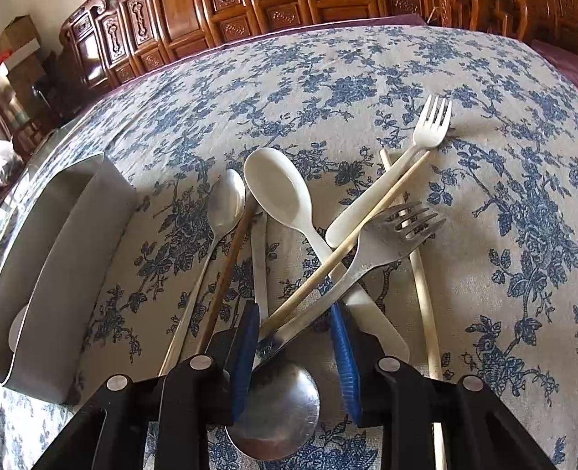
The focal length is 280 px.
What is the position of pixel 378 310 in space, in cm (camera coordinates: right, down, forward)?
(4.0, 3.4, 11.9)

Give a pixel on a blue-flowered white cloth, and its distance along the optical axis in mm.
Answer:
(524,253), 117 mm

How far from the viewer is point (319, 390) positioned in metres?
0.112

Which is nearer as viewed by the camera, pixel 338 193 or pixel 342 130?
pixel 338 193

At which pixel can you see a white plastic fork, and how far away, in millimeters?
(406,162), 170 millimeters

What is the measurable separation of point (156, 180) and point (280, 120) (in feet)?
0.425

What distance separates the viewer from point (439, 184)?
16.0 centimetres

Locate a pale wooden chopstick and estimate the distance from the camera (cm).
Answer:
(342, 253), 14.1 cm

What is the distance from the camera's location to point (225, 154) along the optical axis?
0.235 meters

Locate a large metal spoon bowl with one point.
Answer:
(278,413)

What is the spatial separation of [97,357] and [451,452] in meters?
0.204

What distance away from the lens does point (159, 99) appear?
1.324 feet

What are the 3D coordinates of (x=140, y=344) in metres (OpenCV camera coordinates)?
(-0.092, 0.067, 0.147)

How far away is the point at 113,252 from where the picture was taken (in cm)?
19.8

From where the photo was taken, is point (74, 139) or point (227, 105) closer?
point (227, 105)

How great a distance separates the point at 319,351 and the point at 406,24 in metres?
1.013

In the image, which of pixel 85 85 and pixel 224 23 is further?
pixel 85 85

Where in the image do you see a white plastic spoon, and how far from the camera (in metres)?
(278, 194), 0.174 metres

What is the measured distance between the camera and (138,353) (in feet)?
0.471

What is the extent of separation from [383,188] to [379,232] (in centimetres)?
3.8

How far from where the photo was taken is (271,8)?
87.3 cm

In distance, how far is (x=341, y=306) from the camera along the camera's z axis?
114 millimetres
